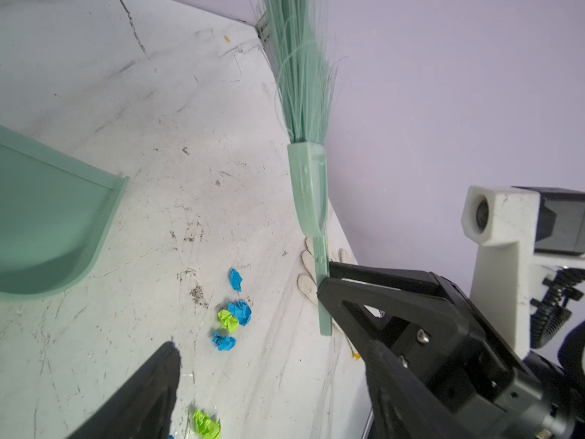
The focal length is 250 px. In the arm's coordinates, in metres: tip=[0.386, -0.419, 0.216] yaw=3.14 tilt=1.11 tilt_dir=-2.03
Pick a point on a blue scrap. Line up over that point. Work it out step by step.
Blue scrap: at (239, 308)
Spot straight below the gripper: (129, 356)
Gap right in the image ~ 0.108 m
Gap up in the image ~ 0.047 m
Image right, in the arm's axes = (cos(yaw), sin(yaw)) = (cos(3.14), sin(3.14)) = (-1.000, 0.002)
Image up, in the arm's axes = (-sin(yaw), cos(yaw)) = (-0.002, -1.000)
Move = gap right * image right + gap up * image up = 0.108 * (-1.000, 0.002) + 0.047 * (-0.002, -1.000) = (-0.108, -0.047) m
Target = tip + move = (0.386, -0.419) + (-0.108, -0.047) = (0.278, -0.466) m
Distance to move = sqrt((-0.108)**2 + (-0.047)**2) = 0.118 m
Lined up already (within 0.02 m)? 0.118 >= 0.02, so no
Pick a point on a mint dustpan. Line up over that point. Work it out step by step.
Mint dustpan: at (24, 206)
Spot straight below the gripper: (129, 356)
Gap right in the image ~ -0.104 m
Gap up in the image ~ 0.104 m
Image right, in the arm's axes = (cos(yaw), sin(yaw)) = (cos(3.14), sin(3.14)) = (-1.000, 0.002)
Image up, in the arm's axes = (-sin(yaw), cos(yaw)) = (-0.002, -1.000)
Move = gap right * image right + gap up * image up = -0.104 * (-1.000, 0.002) + 0.104 * (-0.002, -1.000) = (0.104, -0.104) m
Target = tip + move = (0.386, -0.419) + (0.104, -0.104) = (0.490, -0.523) m
Distance to move = sqrt(0.104**2 + (-0.104)**2) = 0.147 m
Lined up already (within 0.02 m)? 0.147 >= 0.02, so no
